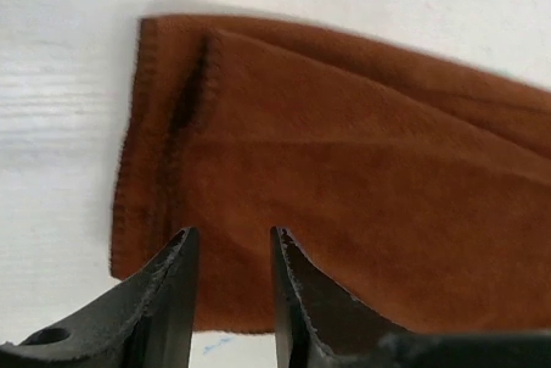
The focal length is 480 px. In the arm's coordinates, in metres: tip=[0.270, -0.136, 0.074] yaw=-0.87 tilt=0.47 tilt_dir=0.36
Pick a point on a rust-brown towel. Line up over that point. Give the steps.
Rust-brown towel: at (466, 198)
Spot straight below the gripper: (217, 157)
Gap right in the image ≈ 0.126 m
Gap up in the image ≈ -0.033 m
Image right, in the arm's axes = (cos(yaw), sin(yaw)) = (cos(-0.87), sin(-0.87)) = (0.645, -0.764)
Image up, in the arm's axes = (-sin(yaw), cos(yaw)) = (0.764, 0.645)
Move = gap right × image right + gap up × image up = 0.126 × (0.645, -0.764) + (-0.033) × (0.764, 0.645) = (0.056, -0.118) m
New position = tip + move = (0.270, -0.136) + (0.056, -0.118) = (0.326, -0.254) m
Distance to move = √(0.056² + (-0.118)²) = 0.131 m
Lined up already (within 0.02 m)? 0.131 ≥ 0.02, so no
